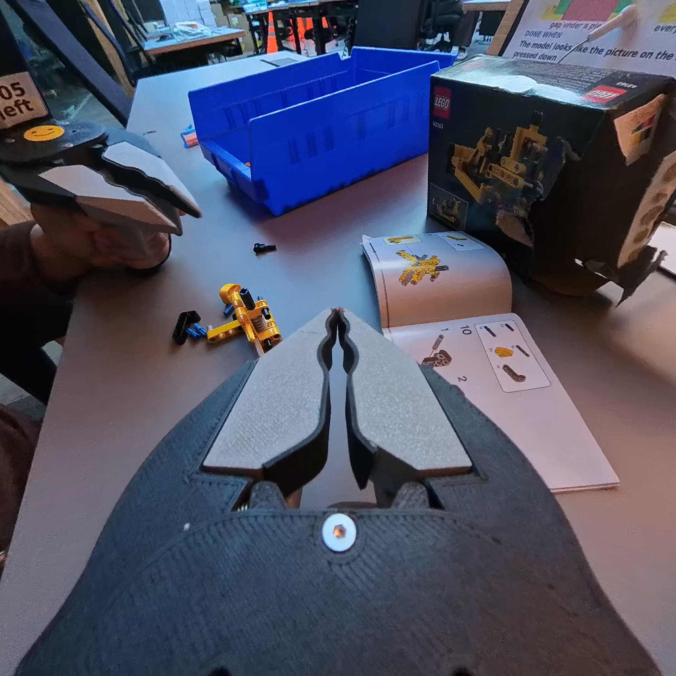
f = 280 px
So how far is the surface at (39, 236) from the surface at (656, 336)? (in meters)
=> About 0.539 m, straight-line.
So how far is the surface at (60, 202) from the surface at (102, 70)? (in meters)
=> About 1.385 m, straight-line.
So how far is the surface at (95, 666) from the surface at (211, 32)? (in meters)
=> About 3.270 m, straight-line.
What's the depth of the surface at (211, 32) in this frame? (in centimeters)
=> About 212.9 cm.
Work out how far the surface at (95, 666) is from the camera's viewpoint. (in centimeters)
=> That's 3.7 cm.
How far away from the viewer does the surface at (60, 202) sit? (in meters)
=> Approximately 0.190 m.
